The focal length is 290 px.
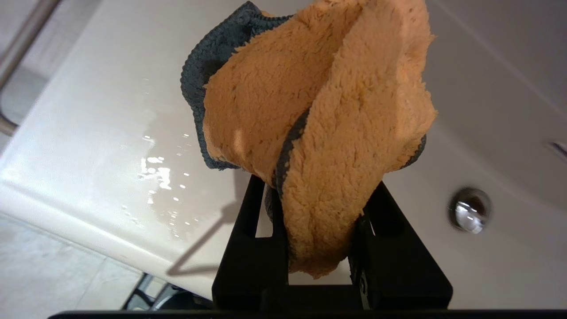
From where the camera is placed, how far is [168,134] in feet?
0.886

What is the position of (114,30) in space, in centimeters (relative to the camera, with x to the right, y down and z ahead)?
(-15.0, -11.9, 25.2)

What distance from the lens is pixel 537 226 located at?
46.6cm

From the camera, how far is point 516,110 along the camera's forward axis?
0.365 meters

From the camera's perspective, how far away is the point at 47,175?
9.65 inches

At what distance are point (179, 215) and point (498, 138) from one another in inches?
17.50

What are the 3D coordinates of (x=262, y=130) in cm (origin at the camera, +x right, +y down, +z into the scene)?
(-0.7, -1.0, 8.6)

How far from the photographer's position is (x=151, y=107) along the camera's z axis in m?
0.264

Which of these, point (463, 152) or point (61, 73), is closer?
point (61, 73)

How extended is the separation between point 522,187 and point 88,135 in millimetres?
598

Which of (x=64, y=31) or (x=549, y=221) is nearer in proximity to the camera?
(x=64, y=31)

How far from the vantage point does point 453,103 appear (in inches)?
15.35

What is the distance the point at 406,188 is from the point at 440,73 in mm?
157

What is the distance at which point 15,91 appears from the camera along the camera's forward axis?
9.84 inches

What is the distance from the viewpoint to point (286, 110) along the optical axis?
0.083 m

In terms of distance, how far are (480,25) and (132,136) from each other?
36.5cm

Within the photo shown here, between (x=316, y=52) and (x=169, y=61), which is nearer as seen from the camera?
(x=316, y=52)
